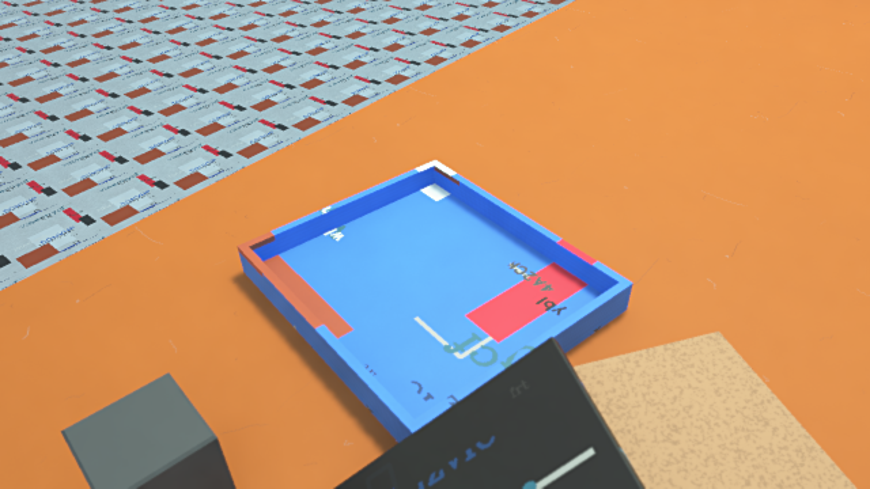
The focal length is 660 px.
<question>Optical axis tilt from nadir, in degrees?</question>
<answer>52°</answer>
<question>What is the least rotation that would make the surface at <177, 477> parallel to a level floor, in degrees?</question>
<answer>90°</answer>
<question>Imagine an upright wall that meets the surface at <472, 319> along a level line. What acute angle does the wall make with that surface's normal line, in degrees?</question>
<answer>0°</answer>
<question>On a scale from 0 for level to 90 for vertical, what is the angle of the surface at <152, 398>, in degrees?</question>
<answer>0°</answer>
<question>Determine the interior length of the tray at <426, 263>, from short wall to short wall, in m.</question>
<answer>0.126 m</answer>
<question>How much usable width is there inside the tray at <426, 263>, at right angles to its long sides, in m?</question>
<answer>0.111 m</answer>
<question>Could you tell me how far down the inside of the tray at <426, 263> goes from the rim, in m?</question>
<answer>0.012 m</answer>
